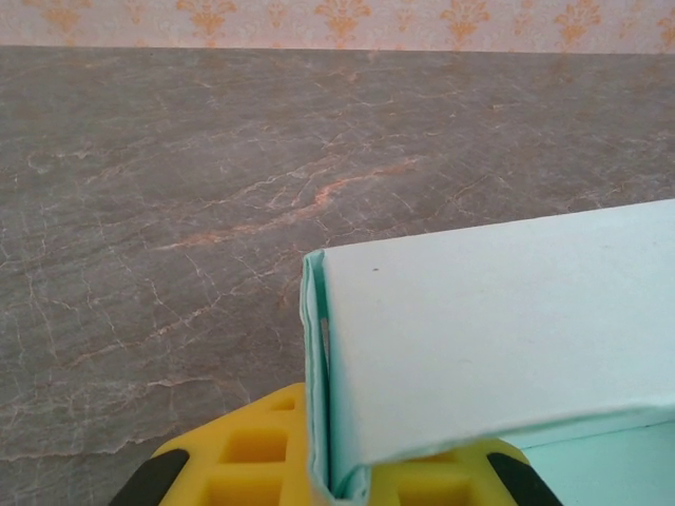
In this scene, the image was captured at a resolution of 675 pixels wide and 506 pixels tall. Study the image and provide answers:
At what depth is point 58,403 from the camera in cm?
15.2

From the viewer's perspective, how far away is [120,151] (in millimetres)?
280

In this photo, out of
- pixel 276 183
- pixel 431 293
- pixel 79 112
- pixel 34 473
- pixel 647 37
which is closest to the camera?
pixel 431 293

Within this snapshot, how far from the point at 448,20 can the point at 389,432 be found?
526 millimetres

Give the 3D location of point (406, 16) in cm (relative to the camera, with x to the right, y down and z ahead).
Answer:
(8.3, -26.6, 46.0)

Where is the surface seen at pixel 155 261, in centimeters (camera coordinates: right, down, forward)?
(-8.9, 0.4, 20.7)

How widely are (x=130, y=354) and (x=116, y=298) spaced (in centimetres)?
3.3

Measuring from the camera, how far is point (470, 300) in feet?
0.204

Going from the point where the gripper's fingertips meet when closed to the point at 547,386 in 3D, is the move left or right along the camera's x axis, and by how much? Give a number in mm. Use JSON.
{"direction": "right", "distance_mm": 26}

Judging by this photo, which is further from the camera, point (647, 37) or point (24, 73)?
point (647, 37)

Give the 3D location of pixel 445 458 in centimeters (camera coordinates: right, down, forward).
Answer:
(1.7, 3.1, 6.2)

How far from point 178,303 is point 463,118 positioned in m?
0.282

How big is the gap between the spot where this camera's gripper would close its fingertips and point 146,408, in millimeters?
95

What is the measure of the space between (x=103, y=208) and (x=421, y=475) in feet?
0.771

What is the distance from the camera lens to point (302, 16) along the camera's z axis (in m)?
0.445

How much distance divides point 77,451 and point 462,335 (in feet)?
0.477

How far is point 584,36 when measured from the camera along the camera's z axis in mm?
508

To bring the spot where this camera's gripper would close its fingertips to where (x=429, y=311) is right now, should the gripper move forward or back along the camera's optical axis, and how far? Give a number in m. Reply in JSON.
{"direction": "back", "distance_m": 0.032}

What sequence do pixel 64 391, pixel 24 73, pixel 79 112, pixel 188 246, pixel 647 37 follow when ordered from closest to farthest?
pixel 64 391
pixel 188 246
pixel 79 112
pixel 24 73
pixel 647 37

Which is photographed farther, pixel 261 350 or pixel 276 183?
pixel 276 183

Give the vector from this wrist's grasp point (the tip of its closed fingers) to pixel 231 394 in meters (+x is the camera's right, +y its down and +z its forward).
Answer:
(-0.040, 0.020, 0.066)

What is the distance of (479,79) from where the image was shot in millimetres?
425

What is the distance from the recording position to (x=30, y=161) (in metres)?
0.264

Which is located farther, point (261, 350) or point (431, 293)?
point (261, 350)

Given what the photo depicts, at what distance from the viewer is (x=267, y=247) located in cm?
22.1

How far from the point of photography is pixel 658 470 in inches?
5.79

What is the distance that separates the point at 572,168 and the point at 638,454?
0.710ft
